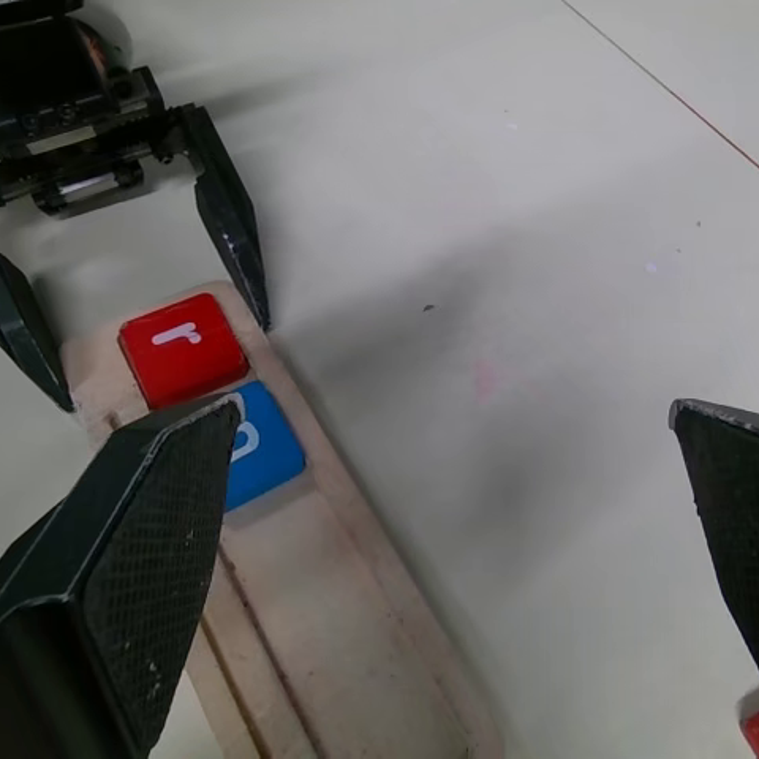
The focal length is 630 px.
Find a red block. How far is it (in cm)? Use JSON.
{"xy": [182, 348], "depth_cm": 19.8}
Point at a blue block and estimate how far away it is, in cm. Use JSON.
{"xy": [266, 459], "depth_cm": 18.6}
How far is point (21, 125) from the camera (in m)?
0.177
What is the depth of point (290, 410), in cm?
20.4
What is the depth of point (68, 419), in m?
0.193
